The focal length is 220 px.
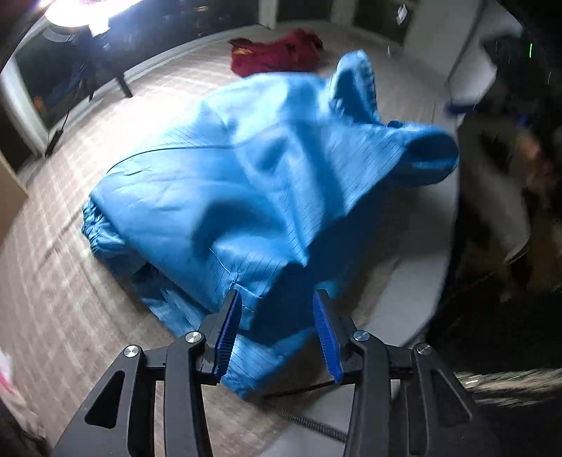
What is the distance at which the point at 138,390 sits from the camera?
0.044 metres

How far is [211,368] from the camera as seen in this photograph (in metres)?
0.061

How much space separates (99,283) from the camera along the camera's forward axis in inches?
8.59

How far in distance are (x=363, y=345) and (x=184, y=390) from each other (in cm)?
6.3

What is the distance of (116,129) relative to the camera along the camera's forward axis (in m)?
0.339

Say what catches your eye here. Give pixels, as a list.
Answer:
- blue garment [246, 197]
- checked carpet [70, 281]

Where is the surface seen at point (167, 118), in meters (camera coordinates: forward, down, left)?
(0.350, -0.239, 0.226)

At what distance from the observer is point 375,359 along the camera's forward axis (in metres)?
0.060

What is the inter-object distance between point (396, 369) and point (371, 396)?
2.1cm

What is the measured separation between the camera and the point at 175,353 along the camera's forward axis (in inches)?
2.46

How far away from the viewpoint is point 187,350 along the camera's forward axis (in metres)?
0.065

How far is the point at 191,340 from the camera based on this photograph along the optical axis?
71mm

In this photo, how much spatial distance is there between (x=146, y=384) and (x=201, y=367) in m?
0.023

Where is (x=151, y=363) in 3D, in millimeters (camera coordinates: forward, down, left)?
(60, 48, 47)
